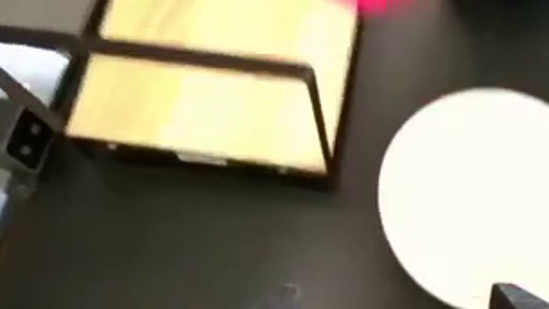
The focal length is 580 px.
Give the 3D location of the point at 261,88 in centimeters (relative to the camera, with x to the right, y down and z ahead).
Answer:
(-0.8, -4.8, 44.9)

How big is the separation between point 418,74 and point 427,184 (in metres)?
0.12

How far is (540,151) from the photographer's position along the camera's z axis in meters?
0.39

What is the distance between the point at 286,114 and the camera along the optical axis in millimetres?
437

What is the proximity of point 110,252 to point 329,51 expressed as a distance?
0.23 m

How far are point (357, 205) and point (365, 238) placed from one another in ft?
0.09

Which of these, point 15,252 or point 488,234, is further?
point 15,252

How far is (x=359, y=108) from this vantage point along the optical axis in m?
0.48

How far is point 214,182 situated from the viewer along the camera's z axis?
47.6 cm

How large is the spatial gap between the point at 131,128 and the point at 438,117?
0.22m

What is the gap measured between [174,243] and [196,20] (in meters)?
0.18

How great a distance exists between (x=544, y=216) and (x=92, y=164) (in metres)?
0.36

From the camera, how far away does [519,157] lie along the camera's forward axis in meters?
0.41

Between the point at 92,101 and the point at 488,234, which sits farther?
the point at 92,101

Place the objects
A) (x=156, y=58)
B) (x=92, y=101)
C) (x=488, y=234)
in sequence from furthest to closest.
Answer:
(x=92, y=101), (x=488, y=234), (x=156, y=58)

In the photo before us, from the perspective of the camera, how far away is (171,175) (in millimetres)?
484

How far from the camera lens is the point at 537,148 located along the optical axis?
15.51 inches

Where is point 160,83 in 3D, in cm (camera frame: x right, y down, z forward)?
(-8.4, -5.2, 46.5)

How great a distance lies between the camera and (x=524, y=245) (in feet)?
1.27

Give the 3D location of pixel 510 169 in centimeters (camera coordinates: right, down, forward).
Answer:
(17.5, 1.0, 41.4)

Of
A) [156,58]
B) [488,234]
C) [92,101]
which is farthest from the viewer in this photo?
[92,101]

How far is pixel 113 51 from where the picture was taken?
31.6cm

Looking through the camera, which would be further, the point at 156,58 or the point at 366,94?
the point at 366,94
